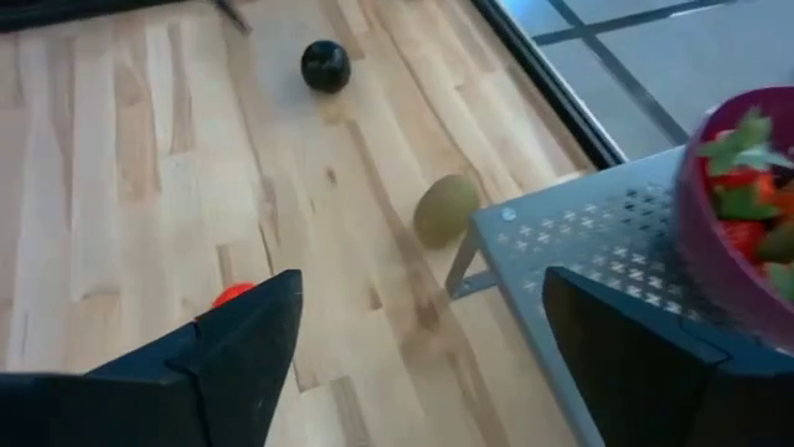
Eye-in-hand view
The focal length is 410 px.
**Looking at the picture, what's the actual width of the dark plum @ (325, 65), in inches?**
2.2 inches

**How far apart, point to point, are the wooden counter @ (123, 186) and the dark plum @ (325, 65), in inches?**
9.8 inches

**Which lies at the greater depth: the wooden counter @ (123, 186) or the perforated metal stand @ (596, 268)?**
the wooden counter

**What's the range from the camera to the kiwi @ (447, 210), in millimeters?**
363 millimeters

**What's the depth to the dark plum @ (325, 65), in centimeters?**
45.5 centimeters

